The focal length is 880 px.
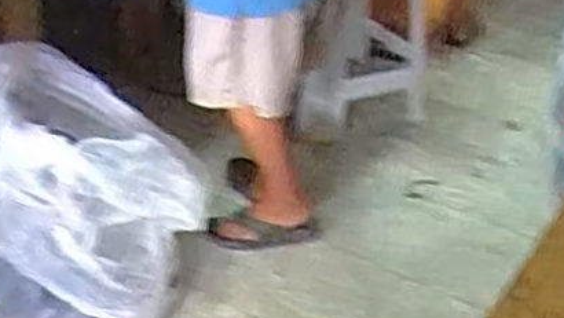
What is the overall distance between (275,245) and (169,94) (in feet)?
1.62

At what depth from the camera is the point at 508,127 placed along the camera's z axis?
229.6cm

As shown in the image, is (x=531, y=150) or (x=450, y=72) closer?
(x=531, y=150)

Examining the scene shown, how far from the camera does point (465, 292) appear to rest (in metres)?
1.84

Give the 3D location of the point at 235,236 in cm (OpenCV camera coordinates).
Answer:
(-9.9, 16.5, 188.4)

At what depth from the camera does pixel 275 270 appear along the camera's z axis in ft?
6.04

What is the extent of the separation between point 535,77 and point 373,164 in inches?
23.96

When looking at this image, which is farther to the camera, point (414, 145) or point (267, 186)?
point (414, 145)

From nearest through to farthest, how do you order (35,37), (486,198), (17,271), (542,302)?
1. (542,302)
2. (17,271)
3. (35,37)
4. (486,198)

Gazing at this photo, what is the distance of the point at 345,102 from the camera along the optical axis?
2.21 m

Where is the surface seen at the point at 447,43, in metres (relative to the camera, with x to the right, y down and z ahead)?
(0.505, -0.352, 2.738)

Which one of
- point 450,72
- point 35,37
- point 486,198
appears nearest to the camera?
point 35,37

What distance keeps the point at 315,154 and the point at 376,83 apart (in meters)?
0.25

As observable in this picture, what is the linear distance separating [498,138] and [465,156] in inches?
3.83

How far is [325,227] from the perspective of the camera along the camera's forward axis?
1.95m

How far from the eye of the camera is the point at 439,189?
2157mm

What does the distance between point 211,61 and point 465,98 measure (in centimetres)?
128.8

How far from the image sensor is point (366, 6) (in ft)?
7.55

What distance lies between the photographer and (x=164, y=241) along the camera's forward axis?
162.3 cm

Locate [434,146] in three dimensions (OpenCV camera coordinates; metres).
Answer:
(0.379, -0.030, 2.231)

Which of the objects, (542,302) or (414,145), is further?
(414,145)

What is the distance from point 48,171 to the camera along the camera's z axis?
1.46m

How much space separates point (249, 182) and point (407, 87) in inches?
21.33
